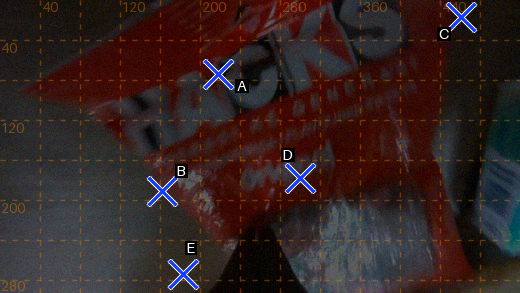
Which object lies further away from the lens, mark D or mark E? Looks like mark E.
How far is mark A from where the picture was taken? Approximately 7.9 centimeters.
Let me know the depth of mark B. Approximately 12.5 centimeters.
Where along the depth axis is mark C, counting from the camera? It's about 9.1 centimeters away.
